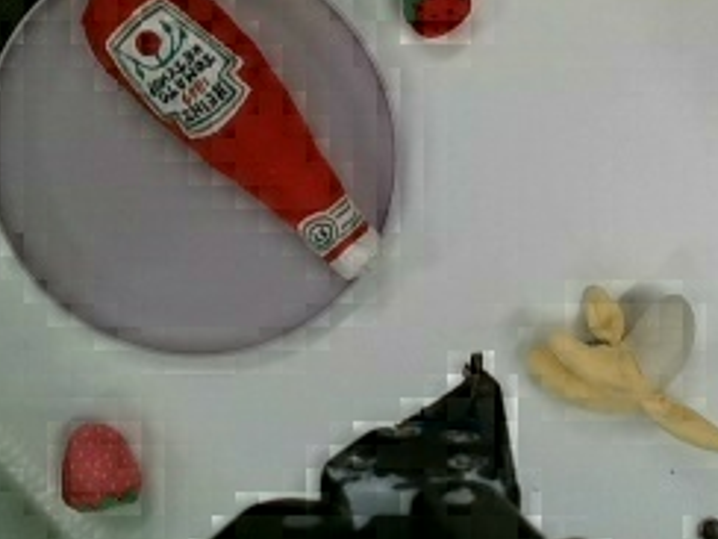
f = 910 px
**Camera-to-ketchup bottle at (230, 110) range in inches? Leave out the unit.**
20.8

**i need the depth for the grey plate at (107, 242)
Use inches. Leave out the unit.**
22.9

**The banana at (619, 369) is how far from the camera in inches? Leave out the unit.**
21.4

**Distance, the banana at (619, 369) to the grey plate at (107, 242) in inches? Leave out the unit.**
12.8

